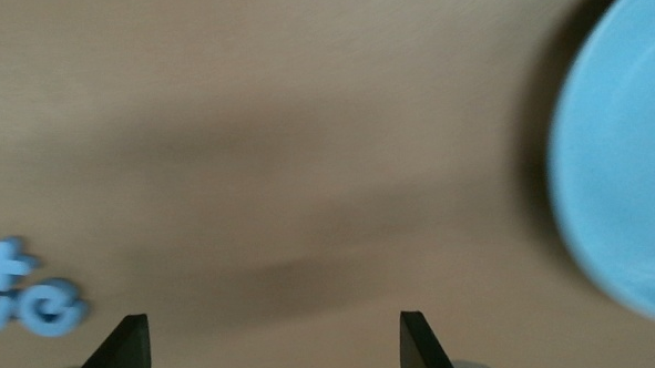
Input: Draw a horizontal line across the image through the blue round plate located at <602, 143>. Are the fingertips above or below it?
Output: below
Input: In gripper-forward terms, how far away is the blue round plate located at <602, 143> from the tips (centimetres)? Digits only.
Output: 5.5
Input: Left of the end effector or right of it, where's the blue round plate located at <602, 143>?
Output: right
